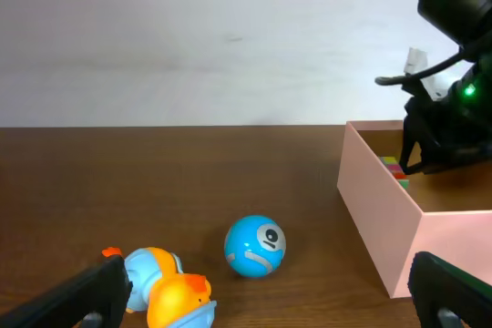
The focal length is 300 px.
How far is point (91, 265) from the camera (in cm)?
30.1
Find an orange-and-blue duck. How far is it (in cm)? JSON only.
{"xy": [167, 287], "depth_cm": 22.0}
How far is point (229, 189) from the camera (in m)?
0.421
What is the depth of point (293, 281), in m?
0.289
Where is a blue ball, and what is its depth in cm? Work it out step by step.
Location: (256, 246)
Edge pixels: (255, 215), (255, 277)
Apparent size = 277 − 215 = 62 px
Actual size ≈ 5.5 cm
Distance from the camera = focal length × actual size / apparent size = 300 × 5.5 / 62 = 26.6 cm
